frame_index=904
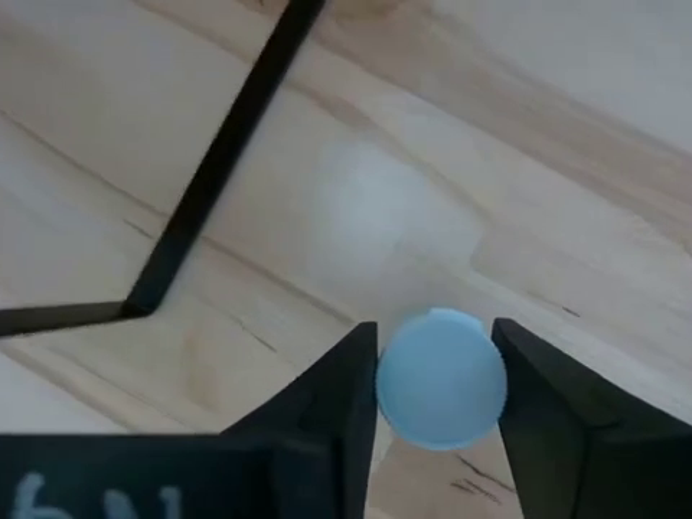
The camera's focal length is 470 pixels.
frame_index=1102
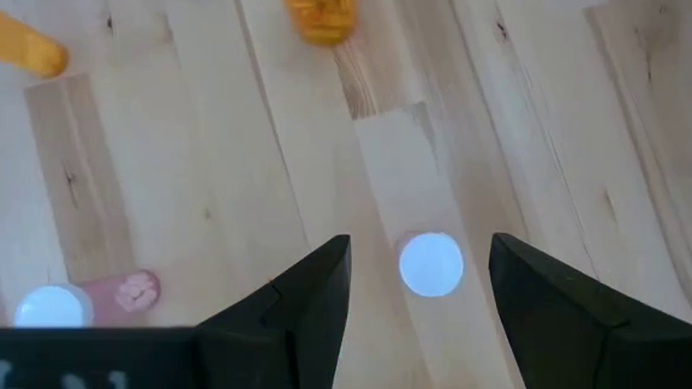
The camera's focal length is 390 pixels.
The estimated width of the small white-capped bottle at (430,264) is 27mm.
